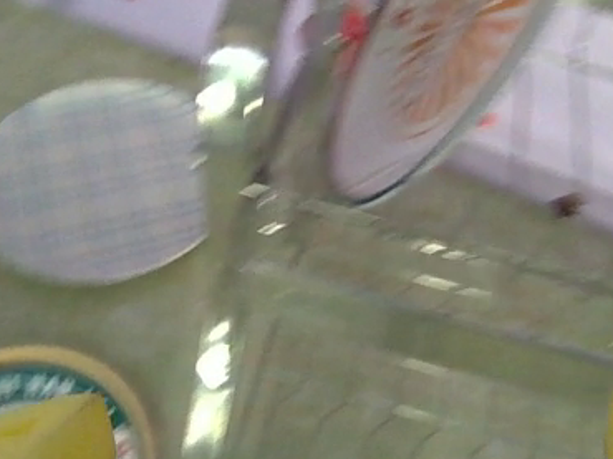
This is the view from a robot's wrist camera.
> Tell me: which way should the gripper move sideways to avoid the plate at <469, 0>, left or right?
left
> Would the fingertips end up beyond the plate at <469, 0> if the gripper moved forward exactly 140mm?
no
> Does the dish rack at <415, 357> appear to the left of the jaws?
no
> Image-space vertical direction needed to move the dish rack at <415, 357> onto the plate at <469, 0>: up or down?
up
